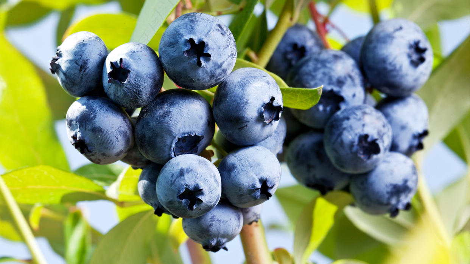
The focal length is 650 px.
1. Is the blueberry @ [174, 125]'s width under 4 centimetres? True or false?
true
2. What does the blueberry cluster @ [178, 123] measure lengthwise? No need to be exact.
about 5 centimetres
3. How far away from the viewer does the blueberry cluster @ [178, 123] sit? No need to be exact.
about 13 centimetres
